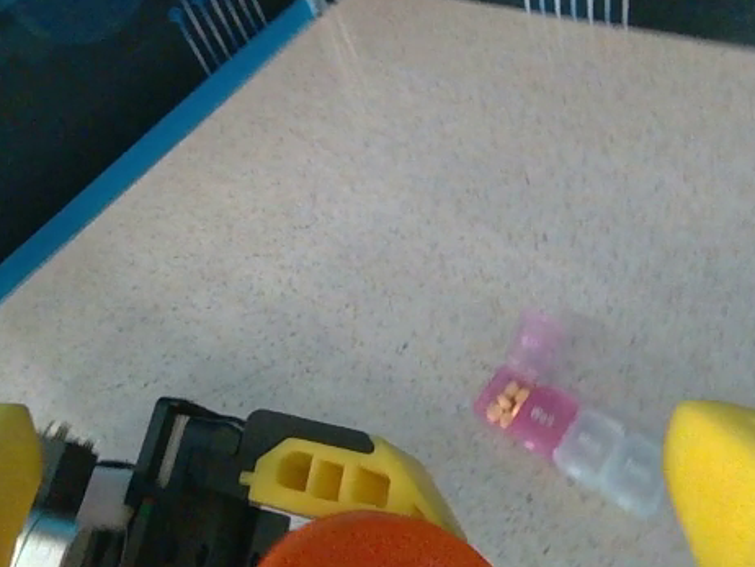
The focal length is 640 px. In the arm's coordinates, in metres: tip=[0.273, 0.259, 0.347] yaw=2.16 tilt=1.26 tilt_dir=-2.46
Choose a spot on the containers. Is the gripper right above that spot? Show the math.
Containers: pixel (569, 427)
Spot straight below the gripper: (389, 495)
Error right in the image ~ 0.049 m
Error up in the image ~ 0.134 m
Image right, in the arm's axes = (cos(yaw), sin(yaw)) = (cos(2.16), sin(2.16)) = (-0.556, 0.831)
Image up, in the arm's axes = (-sin(yaw), cos(yaw)) = (-0.831, -0.556)
Move = error right * image right + error up * image up = 0.049 * (-0.556, 0.831) + 0.134 * (-0.831, -0.556) = (-0.139, -0.034) m
Goal = tip + move = (0.273, 0.259) + (-0.139, -0.034) = (0.134, 0.225) m
Distance to move = sqrt((-0.139)**2 + (-0.034)**2) = 0.143 m
Lined up (within 0.02 m)? 0.143 >= 0.02, so no
